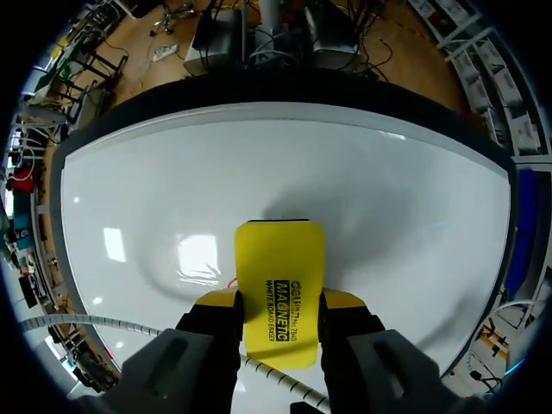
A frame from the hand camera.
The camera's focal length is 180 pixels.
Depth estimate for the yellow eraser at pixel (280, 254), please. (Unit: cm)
8.7 cm
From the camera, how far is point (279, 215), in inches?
5.5 in
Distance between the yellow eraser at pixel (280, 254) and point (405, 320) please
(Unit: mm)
195 mm
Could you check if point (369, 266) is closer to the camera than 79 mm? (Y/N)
N
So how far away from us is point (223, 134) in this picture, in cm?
13.4 cm
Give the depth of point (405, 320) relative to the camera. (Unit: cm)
14.9 cm
